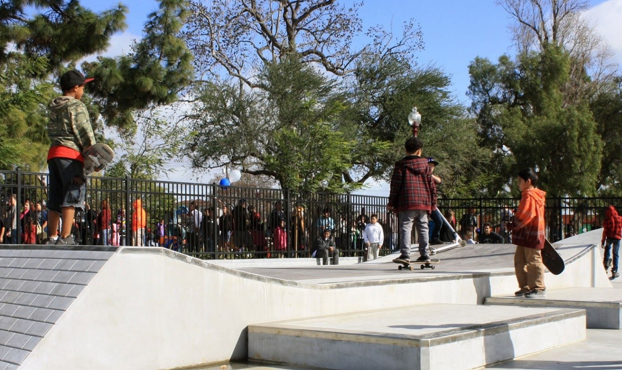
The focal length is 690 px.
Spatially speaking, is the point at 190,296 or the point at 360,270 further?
the point at 360,270

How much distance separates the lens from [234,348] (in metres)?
5.55

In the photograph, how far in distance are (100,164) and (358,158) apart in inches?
1153

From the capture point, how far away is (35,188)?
41.1 ft

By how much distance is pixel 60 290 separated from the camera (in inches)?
192

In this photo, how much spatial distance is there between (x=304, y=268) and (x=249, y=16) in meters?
25.8

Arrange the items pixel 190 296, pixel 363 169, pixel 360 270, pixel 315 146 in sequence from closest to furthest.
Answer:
1. pixel 190 296
2. pixel 360 270
3. pixel 315 146
4. pixel 363 169

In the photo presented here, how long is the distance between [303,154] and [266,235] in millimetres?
11057

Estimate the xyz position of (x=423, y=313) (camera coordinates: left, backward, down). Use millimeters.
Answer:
(-1035, -6248, 1182)

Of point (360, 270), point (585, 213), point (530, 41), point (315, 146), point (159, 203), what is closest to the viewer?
point (360, 270)

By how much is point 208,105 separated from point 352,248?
533 inches

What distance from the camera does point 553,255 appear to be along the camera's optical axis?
7835 mm

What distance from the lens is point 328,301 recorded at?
6381 mm

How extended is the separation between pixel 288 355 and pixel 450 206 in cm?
1950

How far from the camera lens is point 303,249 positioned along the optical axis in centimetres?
1866

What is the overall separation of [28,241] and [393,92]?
25.7m

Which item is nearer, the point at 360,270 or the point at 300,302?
the point at 300,302

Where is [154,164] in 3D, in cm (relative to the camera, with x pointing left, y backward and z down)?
(636, -2830, -82)

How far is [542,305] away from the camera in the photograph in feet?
24.3

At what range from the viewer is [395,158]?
34.5 metres

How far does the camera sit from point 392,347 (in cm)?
470

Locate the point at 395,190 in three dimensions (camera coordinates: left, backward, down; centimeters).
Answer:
(-106, -855, 7)
